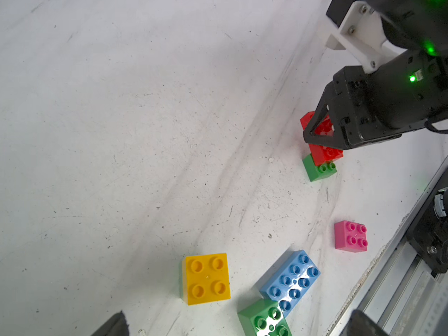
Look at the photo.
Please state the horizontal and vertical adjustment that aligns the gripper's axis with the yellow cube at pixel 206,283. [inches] To center the yellow cube at pixel 206,283 on the tool axis, the gripper moves 0.6 in to the left and 1.9 in down.
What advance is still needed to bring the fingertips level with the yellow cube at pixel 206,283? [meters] The yellow cube at pixel 206,283 is 0.061 m ahead.
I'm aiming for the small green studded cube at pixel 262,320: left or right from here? I'm going with right.
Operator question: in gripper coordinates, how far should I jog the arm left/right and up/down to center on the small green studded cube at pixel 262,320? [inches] It's 1.2 in to the right and 4.2 in down.
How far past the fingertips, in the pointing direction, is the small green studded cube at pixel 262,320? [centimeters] Approx. 7.6 cm.
